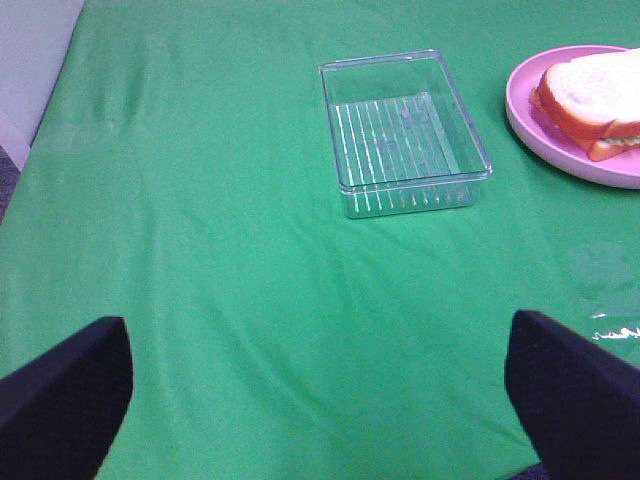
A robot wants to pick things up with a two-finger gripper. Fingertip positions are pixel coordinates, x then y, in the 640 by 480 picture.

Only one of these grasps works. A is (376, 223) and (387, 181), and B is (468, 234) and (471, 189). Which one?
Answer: A

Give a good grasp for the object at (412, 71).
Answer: [[433, 125], [471, 108]]

